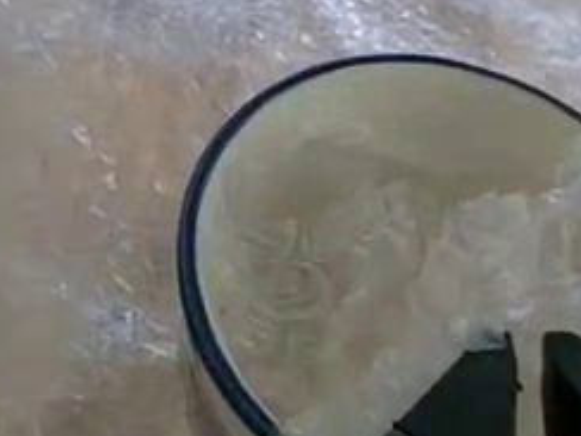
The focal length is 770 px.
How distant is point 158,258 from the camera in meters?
0.236

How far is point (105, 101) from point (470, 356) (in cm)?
19.8

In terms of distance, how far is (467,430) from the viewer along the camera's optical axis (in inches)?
2.90

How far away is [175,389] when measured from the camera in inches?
8.42

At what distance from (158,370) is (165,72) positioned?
111mm

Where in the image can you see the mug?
(336, 258)

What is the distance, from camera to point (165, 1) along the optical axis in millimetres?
300

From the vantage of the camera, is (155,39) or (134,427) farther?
(155,39)

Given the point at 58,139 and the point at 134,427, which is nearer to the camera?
the point at 134,427

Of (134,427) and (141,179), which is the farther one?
(141,179)

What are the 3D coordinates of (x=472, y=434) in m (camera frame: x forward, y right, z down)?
(0.073, 0.018, 0.021)

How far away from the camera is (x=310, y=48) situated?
0.984 ft

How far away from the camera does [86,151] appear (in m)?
0.254

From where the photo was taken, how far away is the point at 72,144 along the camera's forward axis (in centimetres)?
25.5

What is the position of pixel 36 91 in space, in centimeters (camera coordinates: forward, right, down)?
(26.5, -7.8, -4.0)

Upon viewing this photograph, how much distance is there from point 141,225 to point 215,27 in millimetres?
93

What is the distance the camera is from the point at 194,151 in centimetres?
26.2
